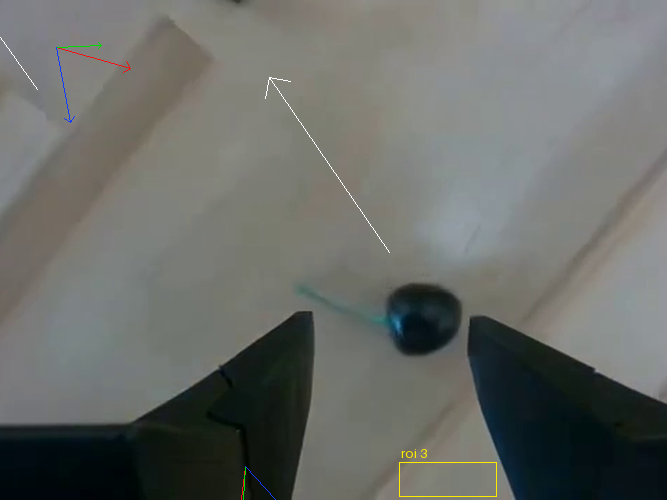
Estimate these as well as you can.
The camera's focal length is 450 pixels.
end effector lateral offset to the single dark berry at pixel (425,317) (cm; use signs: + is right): 1.3
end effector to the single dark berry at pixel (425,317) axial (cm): 3.0
